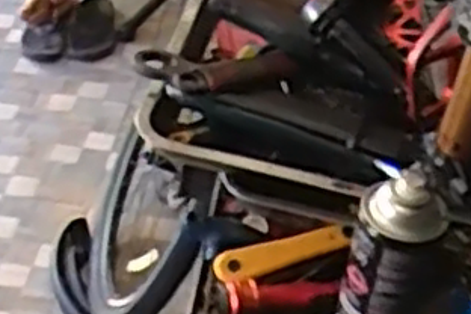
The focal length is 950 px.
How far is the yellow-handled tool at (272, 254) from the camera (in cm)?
82.2
